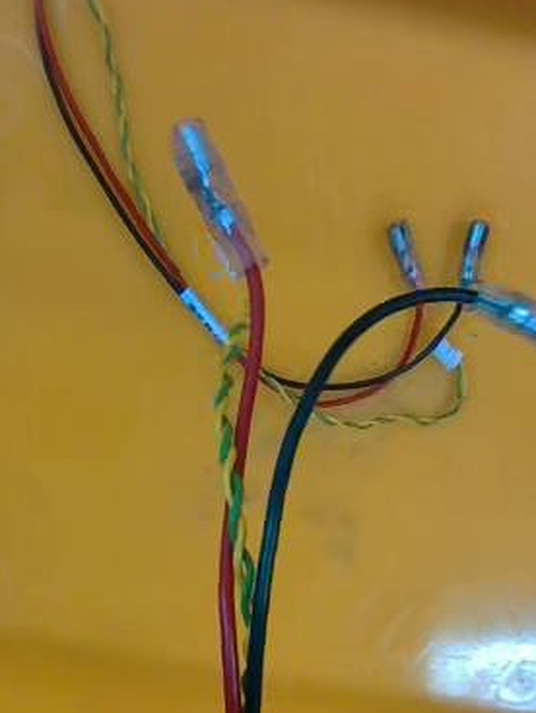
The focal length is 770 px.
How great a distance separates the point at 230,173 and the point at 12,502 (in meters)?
0.125

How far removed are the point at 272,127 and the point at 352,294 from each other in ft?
0.169

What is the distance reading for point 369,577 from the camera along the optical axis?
0.843 feet

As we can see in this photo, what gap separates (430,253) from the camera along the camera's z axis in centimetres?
22.8

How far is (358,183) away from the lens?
22.3cm

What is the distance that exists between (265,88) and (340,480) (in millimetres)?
118

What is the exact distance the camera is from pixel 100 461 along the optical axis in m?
0.243

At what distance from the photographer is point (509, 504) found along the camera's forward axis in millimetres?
251

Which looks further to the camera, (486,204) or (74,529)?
(74,529)

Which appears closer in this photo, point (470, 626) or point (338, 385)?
point (338, 385)

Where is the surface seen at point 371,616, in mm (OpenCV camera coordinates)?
(37, 91, 261)

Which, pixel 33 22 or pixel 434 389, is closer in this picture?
pixel 33 22

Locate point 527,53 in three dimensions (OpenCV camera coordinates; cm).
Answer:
(6.8, -7.9, 21.6)

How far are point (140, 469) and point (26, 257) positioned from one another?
0.073m

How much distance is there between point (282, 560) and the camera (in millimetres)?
253

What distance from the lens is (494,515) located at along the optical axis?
0.826 ft

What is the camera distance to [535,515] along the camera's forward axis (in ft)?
0.827
